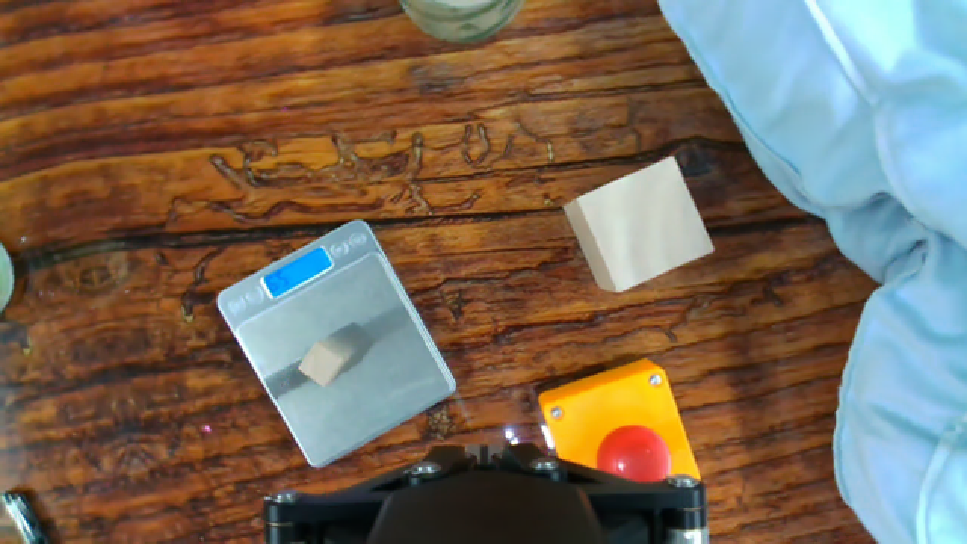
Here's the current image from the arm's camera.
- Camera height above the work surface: 42 cm.
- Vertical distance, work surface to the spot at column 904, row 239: 7 cm.
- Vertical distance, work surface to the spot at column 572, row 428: 6 cm.
